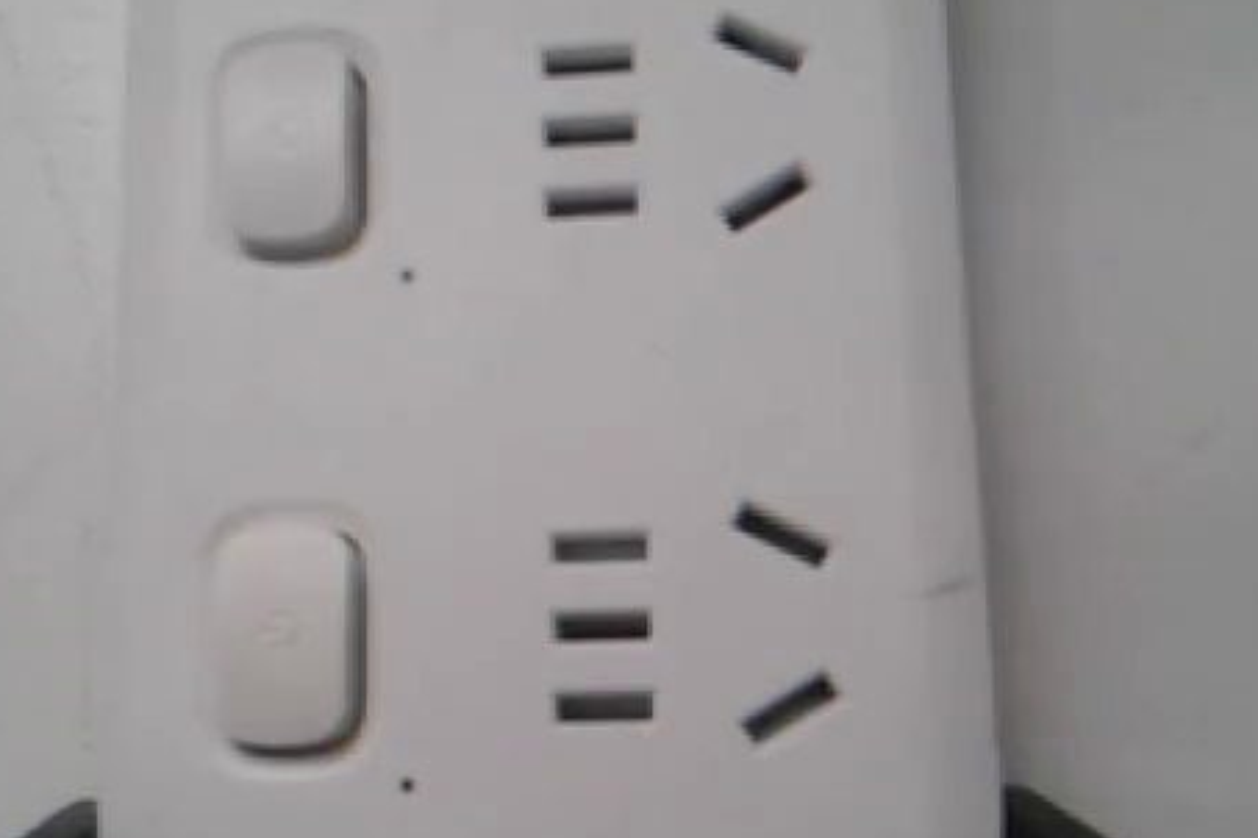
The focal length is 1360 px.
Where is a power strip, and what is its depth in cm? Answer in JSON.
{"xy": [545, 661], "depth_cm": 9.5}
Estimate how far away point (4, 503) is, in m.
0.14
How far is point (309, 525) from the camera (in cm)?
9.8
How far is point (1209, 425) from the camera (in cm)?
13.4
